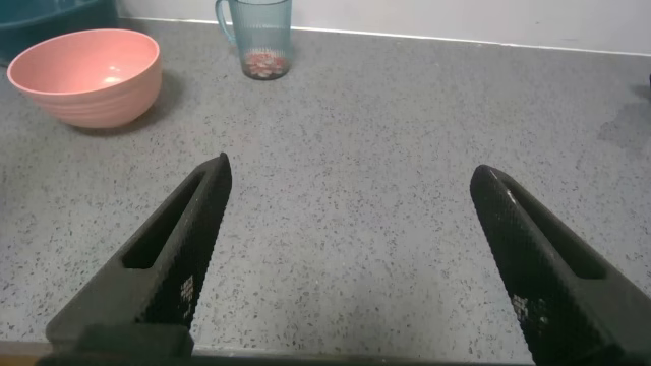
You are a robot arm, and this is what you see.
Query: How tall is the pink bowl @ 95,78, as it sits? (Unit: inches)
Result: Approx. 3 inches.
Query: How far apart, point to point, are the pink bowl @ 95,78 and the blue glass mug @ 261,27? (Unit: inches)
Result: Approx. 9 inches.
